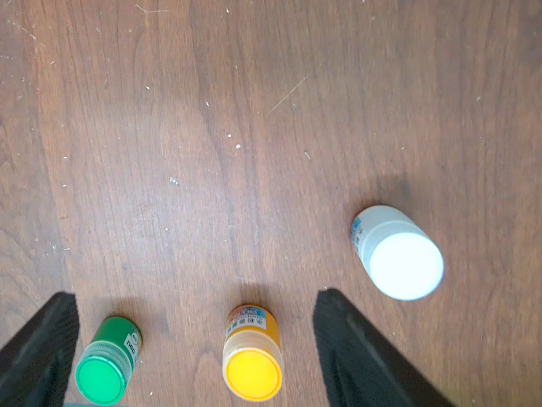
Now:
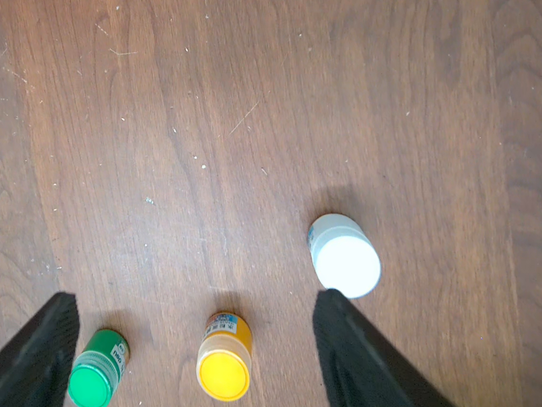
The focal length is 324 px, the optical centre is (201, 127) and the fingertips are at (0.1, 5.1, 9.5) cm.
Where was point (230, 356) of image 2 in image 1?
[262, 355]
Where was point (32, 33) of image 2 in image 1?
out of view
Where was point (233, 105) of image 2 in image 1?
[277, 78]
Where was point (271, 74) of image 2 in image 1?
[325, 45]
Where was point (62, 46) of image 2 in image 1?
out of view
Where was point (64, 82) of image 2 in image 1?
[80, 40]
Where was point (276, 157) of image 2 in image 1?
[322, 139]
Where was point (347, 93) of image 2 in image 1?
[411, 71]
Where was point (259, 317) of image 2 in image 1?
[288, 311]
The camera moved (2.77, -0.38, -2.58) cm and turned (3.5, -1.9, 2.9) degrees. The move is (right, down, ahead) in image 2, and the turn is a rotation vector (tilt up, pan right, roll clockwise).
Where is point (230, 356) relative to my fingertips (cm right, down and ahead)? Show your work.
In image 1: (262, 355)
Lens distortion: small
With the camera's turn undone = (262, 355) rotated by (-3.5, 1.9, -2.9) degrees = (289, 384)
Shift in x = 289 − 230 = 59 px
Pixels from centre = 289 − 201 = 88 px
Depth = (focal length × move right − pixels from centre × move ahead) ÷ shift = (324 × 2.77 − 88 × (-2.58)) ÷ 59 = (897.48 − (-227.04)) ÷ 59 = 1124.52 ÷ 59 = 19.1 cm
Right of the camera ≈ 1.8 cm
Down from the camera ≈ 12.7 cm
Offset = (right, down, depth) − fingertips = (1.8, 12.7, 19.1) − (0.1, 5.1, 9.5) = (1.7, 7.6, 9.6) cm
Between the fingers? no
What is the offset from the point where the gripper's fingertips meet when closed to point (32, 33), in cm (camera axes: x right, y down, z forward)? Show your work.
In image 1: out of view, so can't triangulate
Depth by eye ≈ 23.4 cm
Right of the camera ≈ -12.2 cm
Down from the camera ≈ -6.3 cm
Offset = (right, down, depth) − fingertips = (-12.2, -6.3, 23.4) − (0.1, 5.1, 9.5) = (-12.3, -11.4, 13.9) cm
Between the fingers? no
